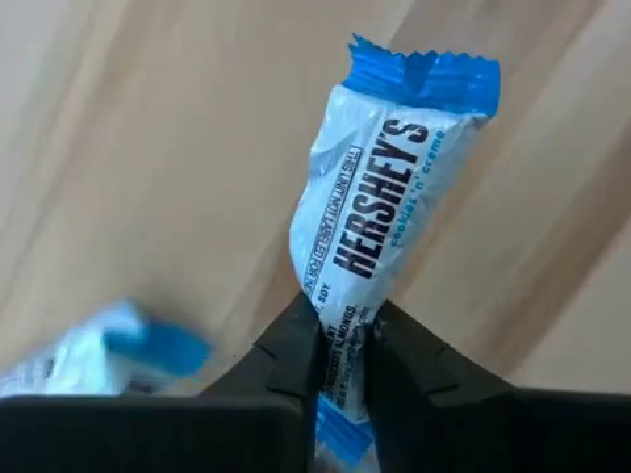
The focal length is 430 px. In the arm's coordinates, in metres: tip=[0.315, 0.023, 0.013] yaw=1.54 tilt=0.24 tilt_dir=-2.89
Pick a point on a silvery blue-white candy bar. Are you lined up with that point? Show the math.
Silvery blue-white candy bar: pixel (384, 197)
Going straight down, the gripper lands at: (340, 314)
Error right in the picture ≈ 0.007 m
Error up in the picture ≈ 0.030 m
Picture right, in the arm's axes = (cos(yaw), sin(yaw)) = (cos(1.54), sin(1.54)) = (0.031, 1.000)
Picture up, in the arm's axes = (-sin(yaw), cos(yaw)) = (-1.000, 0.031)
Move = error right · picture right + error up · picture up = 0.007 · (0.031, 1.000) + 0.030 · (-1.000, 0.031) = (-0.030, 0.008) m
New position = tip + move = (0.315, 0.023) + (-0.030, 0.008) = (0.285, 0.031) m
Length of the move = √((-0.030)² + 0.008²) = 0.031 m
Lined up (within 0.02 m)? 0.031 ≥ 0.02, so no
